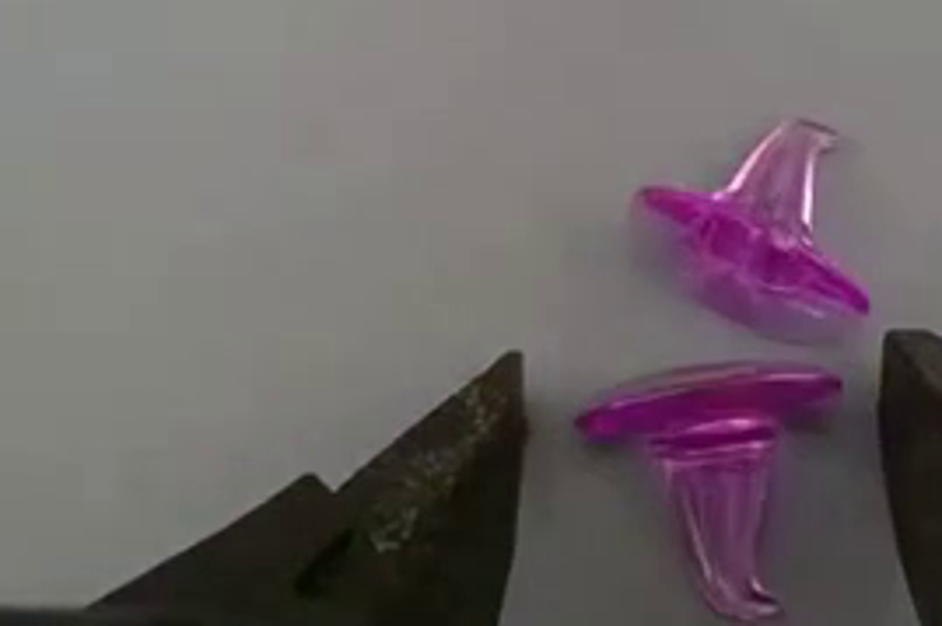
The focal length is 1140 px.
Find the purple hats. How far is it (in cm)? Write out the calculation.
Position in the image: (754, 232)
Opposite edges: (736, 167), (818, 341)
Size in the image = √((818 - 736)² + (341 - 167)²) = 192 px
Physical size ≈ 1.9 cm
Distance from the camera = focal length × physical size / size in the image = 1140 × 1.9 / 192 = 11.3 cm
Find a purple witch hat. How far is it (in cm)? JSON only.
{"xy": [719, 466], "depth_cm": 10.6}
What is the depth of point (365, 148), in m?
0.12
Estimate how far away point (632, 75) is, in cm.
12.1
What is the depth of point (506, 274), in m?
0.11
